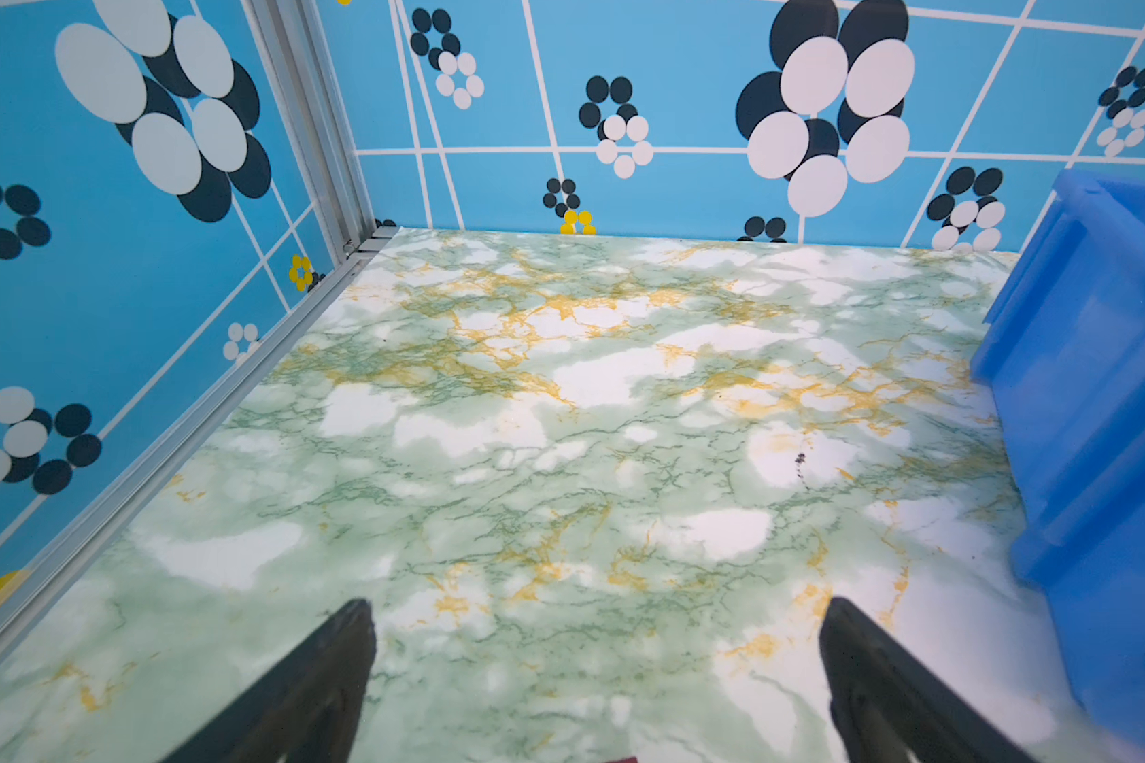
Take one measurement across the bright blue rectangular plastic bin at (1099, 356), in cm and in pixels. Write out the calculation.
Real span ~ 23.0 cm
Edges: (1095, 177), (1095, 719)
Span in pixels = 719 - 177 = 542 px
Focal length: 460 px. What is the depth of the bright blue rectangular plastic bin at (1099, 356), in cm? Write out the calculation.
Distance = focal length * real span / span in pixels = 460 * 23.0 / 542 = 19.5 cm
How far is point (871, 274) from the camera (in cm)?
39.1
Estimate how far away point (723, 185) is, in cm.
44.9
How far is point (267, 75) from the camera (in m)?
0.370
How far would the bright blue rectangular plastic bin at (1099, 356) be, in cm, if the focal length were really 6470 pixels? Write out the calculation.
Distance = focal length * real span / span in pixels = 6470 * 23.0 / 542 = 274.6 cm
